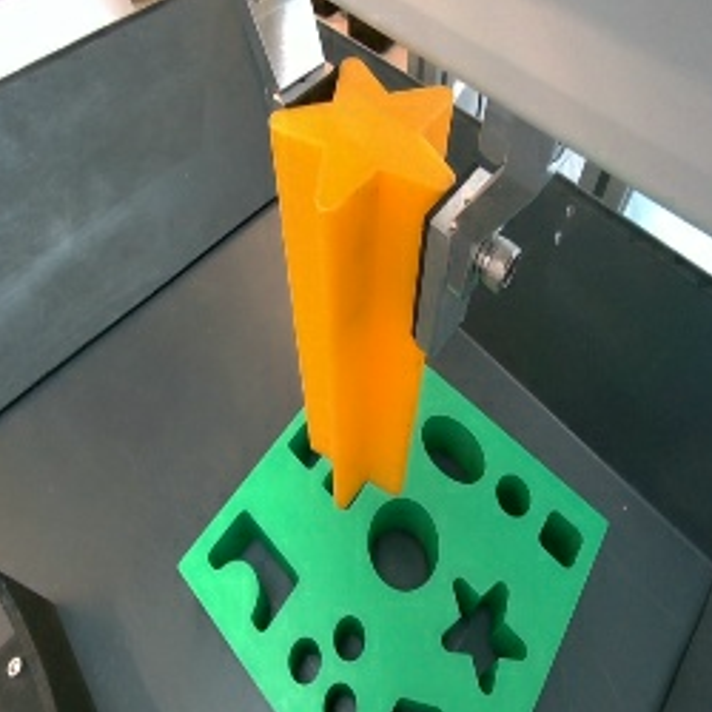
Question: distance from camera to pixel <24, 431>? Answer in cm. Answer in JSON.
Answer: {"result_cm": 42.6}

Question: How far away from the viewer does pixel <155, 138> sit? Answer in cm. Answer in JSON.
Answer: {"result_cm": 49.3}

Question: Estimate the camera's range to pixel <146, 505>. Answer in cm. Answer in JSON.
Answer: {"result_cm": 39.3}

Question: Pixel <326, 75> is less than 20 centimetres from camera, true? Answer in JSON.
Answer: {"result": true}

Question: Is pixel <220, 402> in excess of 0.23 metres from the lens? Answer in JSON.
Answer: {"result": true}

